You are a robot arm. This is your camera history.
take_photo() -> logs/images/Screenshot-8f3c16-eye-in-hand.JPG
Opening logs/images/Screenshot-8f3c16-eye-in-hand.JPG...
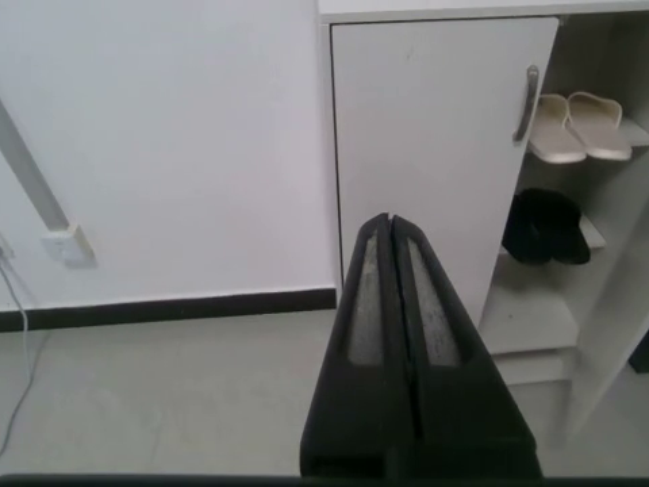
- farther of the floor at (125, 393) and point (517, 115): the floor at (125, 393)
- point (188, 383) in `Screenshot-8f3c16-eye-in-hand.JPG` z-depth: 41.5 inches
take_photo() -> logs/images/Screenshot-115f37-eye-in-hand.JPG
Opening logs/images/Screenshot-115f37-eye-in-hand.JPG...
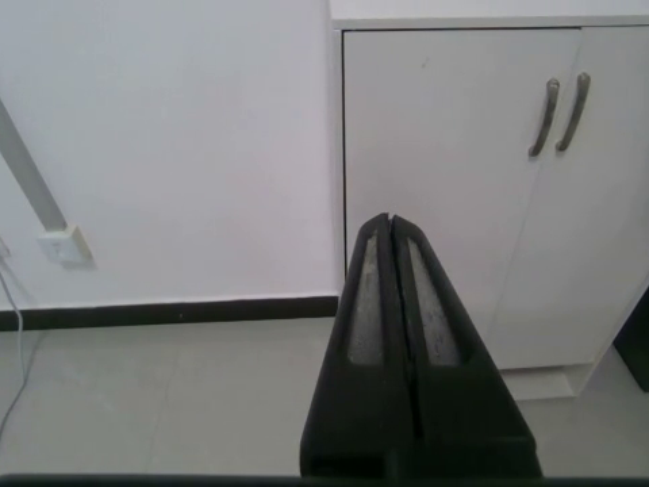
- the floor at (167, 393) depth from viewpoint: 40.5 inches
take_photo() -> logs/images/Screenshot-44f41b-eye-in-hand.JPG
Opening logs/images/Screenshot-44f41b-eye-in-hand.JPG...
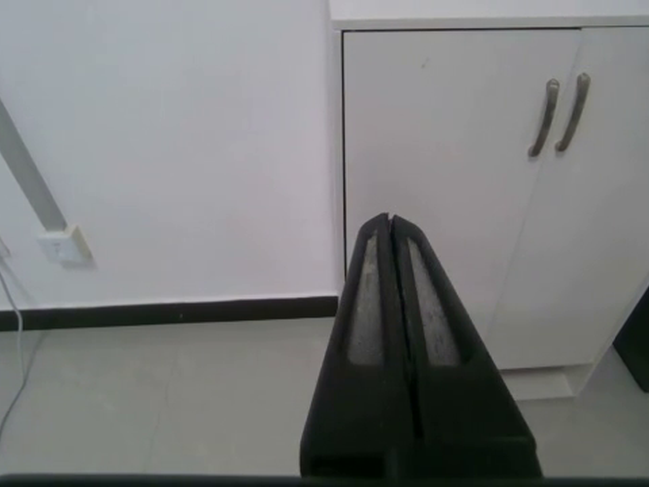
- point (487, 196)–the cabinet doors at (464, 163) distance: 2.7 inches
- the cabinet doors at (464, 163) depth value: 21.6 inches
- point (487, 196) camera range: 23.1 inches
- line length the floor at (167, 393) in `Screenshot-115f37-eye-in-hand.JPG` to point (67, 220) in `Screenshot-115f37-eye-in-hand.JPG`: 16.9 inches
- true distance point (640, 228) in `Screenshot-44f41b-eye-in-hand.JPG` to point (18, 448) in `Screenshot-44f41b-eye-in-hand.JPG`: 49.1 inches
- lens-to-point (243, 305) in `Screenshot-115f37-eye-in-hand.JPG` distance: 44.1 inches
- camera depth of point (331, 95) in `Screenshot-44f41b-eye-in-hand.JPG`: 18.5 inches
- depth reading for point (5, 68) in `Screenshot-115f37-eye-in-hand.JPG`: 30.2 inches
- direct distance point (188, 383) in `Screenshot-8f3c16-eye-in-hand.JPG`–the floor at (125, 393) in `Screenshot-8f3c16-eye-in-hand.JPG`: 5.7 inches
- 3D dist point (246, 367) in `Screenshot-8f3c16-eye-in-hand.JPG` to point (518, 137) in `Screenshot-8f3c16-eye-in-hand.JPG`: 31.4 inches
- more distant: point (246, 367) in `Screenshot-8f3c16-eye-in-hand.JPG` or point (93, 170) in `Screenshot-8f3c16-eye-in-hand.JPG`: point (246, 367) in `Screenshot-8f3c16-eye-in-hand.JPG`
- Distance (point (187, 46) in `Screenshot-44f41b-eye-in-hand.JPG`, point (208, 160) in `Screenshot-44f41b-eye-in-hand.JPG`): 8.2 inches
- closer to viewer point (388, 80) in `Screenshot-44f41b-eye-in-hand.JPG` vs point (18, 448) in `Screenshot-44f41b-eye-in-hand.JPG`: point (388, 80) in `Screenshot-44f41b-eye-in-hand.JPG`
